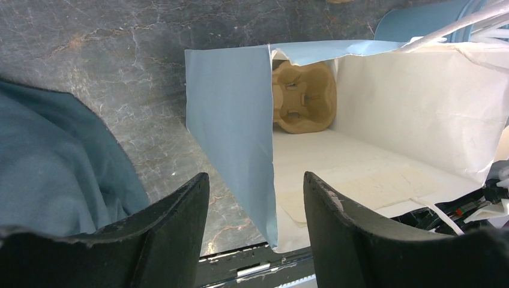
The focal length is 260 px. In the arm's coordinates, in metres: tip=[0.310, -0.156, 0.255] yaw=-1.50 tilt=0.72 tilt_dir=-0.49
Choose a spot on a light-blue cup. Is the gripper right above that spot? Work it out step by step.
Light-blue cup: pixel (407, 23)
Where the gripper would land: (255, 177)
Gap right in the image: about 0.356 m
Gap up in the image: about 0.126 m
Image right, in the arm's axes = (cos(yaw), sin(yaw)) = (cos(-1.50), sin(-1.50)) = (0.071, -0.997)
Image up, in the arm's axes = (-sin(yaw), cos(yaw)) = (0.997, 0.071)
Move = gap right * image right + gap up * image up = 0.356 * (0.071, -0.997) + 0.126 * (0.997, 0.071) = (0.151, -0.346) m
Target = tip + move = (0.310, -0.156) + (0.151, -0.346) = (0.461, -0.502) m
Length of the move = sqrt(0.151^2 + (-0.346)^2) = 0.378 m
Lined up (within 0.02 m)? 0.378 >= 0.02, so no
